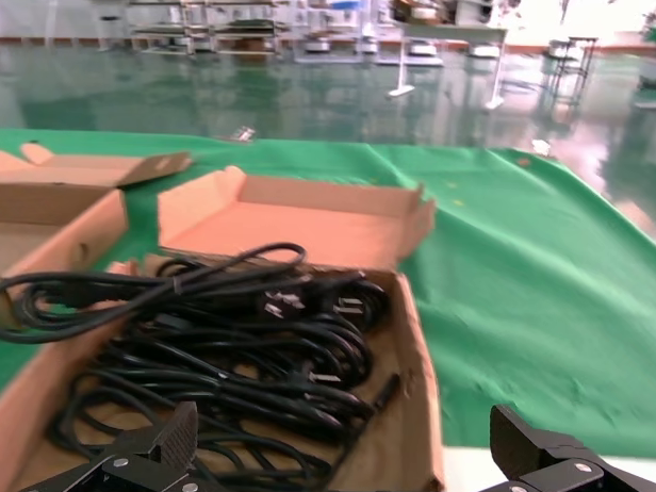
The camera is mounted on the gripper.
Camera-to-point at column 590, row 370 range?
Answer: Approximately 1.0 feet
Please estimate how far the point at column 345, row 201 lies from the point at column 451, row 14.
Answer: Approximately 10.5 feet
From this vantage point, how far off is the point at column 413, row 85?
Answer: Approximately 13.3 feet
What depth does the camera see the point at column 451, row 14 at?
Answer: Approximately 10.1 feet
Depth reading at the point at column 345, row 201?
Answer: Approximately 1.7 feet
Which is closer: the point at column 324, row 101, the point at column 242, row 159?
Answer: The point at column 242, row 159
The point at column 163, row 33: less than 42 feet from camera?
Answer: Yes
